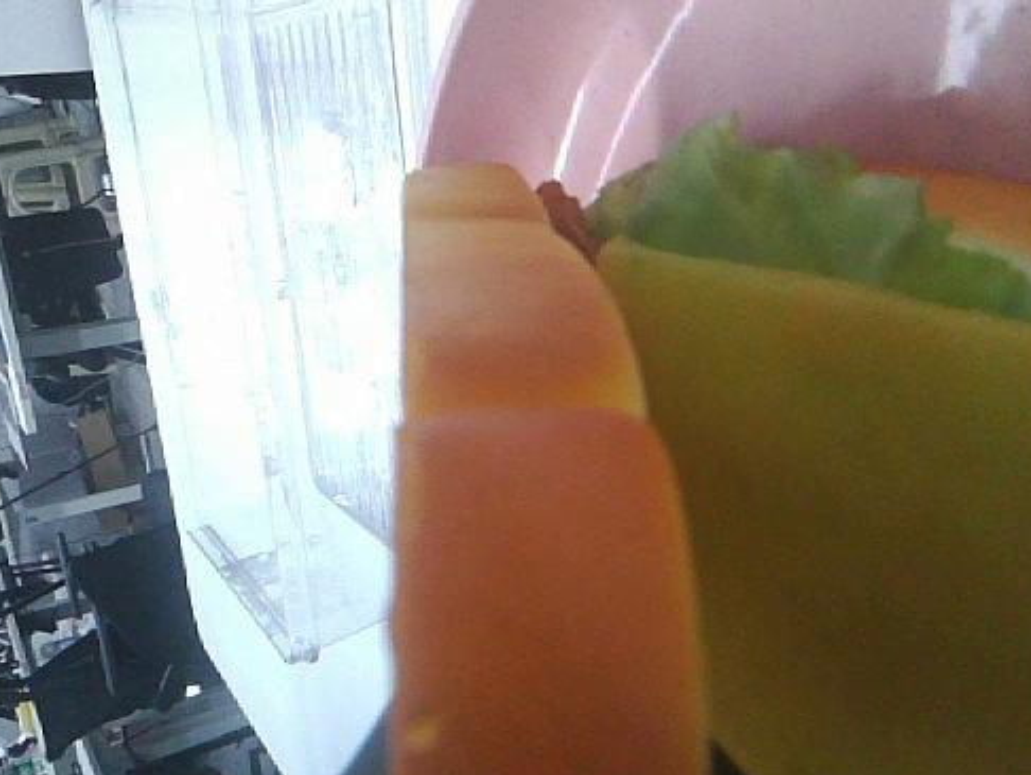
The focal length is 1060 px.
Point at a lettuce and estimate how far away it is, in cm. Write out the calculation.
Location: (732, 200)
Edges: (823, 275), (846, 156)
Size in the image = sqrt((846 - 823)**2 + (275 - 156)**2) = 121 px
Physical size ~ 1.4 cm
Distance from the camera = focal length * physical size / size in the image = 1060 * 1.4 / 121 = 12.3 cm
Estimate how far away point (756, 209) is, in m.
0.13
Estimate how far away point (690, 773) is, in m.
0.07
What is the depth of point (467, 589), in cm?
6.6
